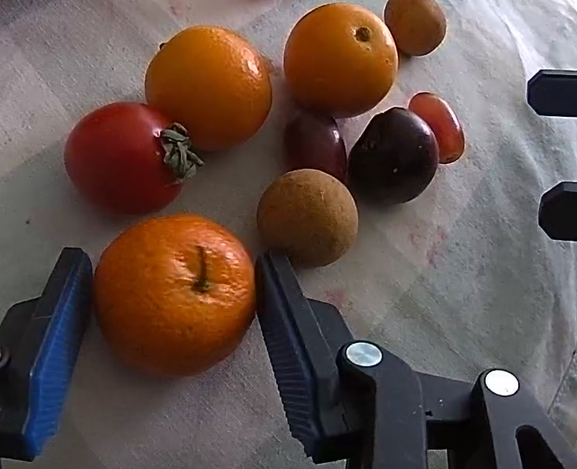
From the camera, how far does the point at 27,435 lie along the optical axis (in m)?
0.063

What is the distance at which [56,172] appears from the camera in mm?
129

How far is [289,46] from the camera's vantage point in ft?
0.467

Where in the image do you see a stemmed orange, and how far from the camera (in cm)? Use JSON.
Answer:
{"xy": [175, 294], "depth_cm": 10.0}

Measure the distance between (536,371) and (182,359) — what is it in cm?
12.8

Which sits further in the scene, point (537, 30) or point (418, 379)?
point (537, 30)

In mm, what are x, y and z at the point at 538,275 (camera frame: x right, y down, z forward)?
(98, 20, 168)

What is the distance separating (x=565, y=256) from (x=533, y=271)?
0.022 meters

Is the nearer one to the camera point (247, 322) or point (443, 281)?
point (247, 322)

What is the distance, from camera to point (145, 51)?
15.2cm

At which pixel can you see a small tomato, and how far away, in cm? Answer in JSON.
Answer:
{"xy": [439, 126], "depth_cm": 16.3}

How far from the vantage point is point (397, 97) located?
0.180 meters

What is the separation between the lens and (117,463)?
110 mm

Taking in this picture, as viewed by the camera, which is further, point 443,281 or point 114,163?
point 443,281

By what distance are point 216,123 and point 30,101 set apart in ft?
0.211

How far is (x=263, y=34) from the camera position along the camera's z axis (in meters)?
0.171

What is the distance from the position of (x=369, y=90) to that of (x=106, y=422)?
122 mm

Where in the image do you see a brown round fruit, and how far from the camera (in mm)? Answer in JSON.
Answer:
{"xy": [308, 217], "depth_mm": 126}

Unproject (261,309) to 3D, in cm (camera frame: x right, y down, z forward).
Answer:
(-0.6, 1.8, 11.3)

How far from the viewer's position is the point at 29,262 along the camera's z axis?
11.9 cm
